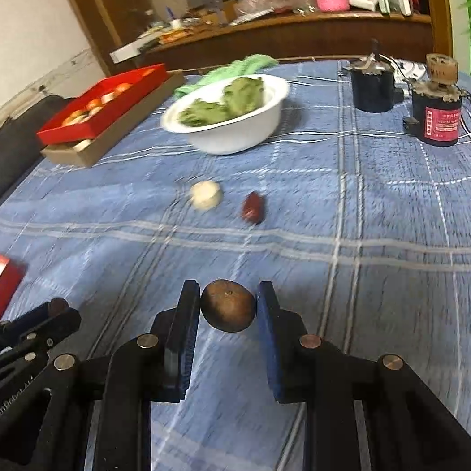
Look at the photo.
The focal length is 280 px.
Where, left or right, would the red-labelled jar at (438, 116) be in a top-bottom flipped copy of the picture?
Right.
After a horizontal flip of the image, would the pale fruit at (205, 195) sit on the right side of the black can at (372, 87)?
Yes.
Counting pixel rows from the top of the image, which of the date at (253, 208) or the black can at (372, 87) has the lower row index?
The black can.
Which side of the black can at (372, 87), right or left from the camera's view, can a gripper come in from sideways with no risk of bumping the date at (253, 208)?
Right.
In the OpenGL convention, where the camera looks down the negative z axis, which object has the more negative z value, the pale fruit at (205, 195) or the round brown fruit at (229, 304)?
The pale fruit.
